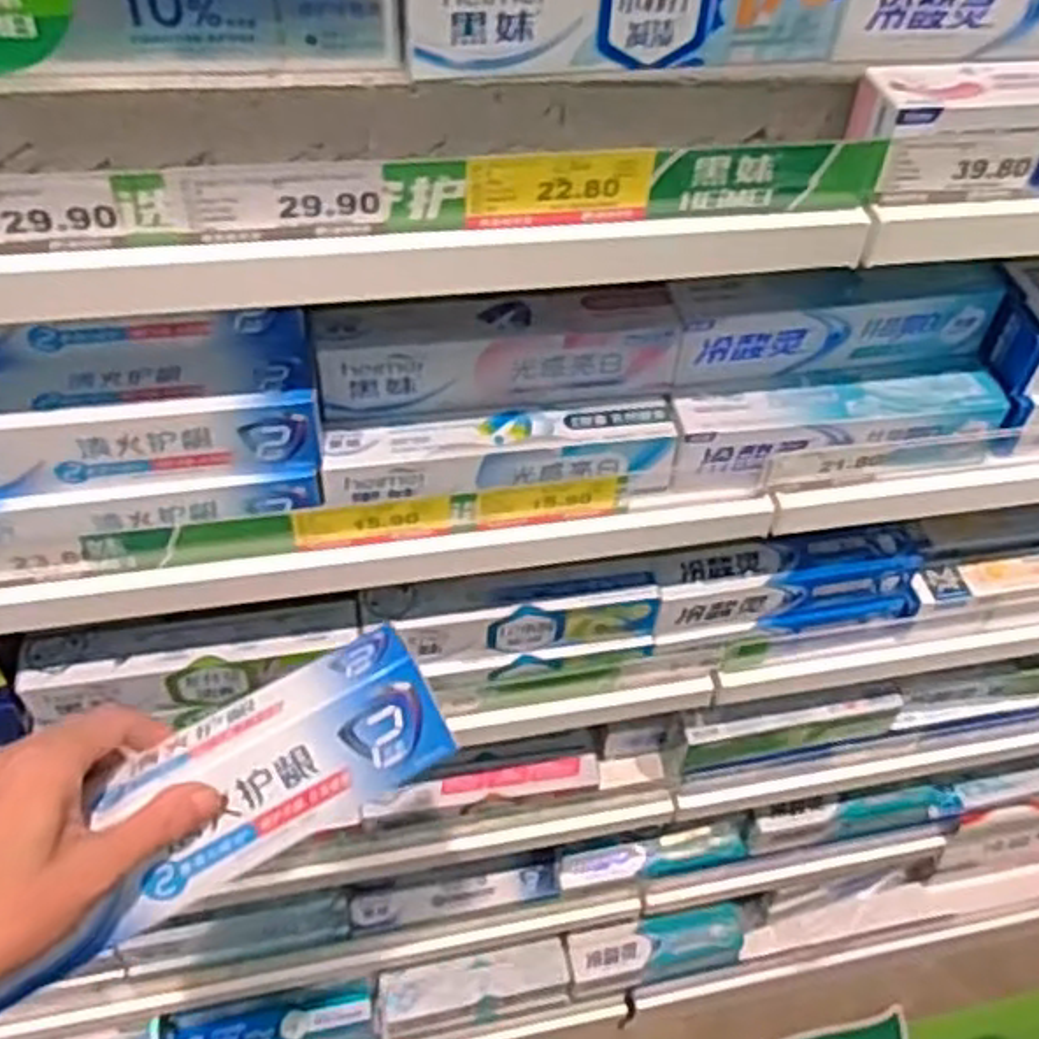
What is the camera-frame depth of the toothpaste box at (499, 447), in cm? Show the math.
Edges: (320, 472), (676, 447)
Physical span across the line of sight: about 23.0 cm
Apparent span = sqrt((676 - 320)^2 + (472 - 447)^2) = 357 px
Focal length: about 1040 px
Depth = focal length * physical span / apparent span = 1040 * 23.0 / 357 = 67.0 cm
